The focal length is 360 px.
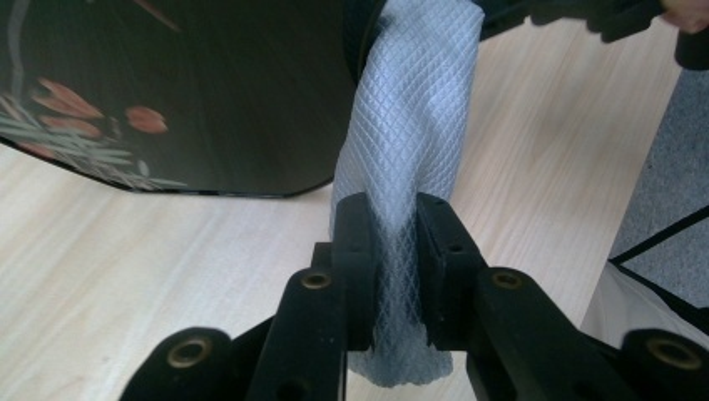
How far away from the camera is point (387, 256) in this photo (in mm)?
88

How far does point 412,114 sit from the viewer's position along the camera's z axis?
95 millimetres

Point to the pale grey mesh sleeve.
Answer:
(407,142)

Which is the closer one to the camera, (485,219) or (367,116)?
(367,116)

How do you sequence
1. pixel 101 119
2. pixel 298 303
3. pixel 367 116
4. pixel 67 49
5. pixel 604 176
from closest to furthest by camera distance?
pixel 298 303 < pixel 367 116 < pixel 67 49 < pixel 101 119 < pixel 604 176

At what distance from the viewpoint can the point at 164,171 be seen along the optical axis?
0.20 m

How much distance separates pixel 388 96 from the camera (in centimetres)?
9.2

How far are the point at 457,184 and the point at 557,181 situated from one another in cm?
7.0

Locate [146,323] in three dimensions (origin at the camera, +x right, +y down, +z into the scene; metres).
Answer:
(-0.121, 0.071, 0.210)

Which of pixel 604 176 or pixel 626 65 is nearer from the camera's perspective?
pixel 604 176

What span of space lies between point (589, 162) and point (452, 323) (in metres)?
0.23

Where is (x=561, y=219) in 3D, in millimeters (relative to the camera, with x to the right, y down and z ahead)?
(136, 12, 238)

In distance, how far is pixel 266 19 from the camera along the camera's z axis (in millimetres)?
106

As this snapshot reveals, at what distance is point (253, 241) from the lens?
0.734 feet

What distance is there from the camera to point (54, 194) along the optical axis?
22.3 centimetres

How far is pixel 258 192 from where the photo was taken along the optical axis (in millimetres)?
226

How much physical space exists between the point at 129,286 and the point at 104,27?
0.524 feet

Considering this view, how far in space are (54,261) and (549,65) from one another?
352 mm
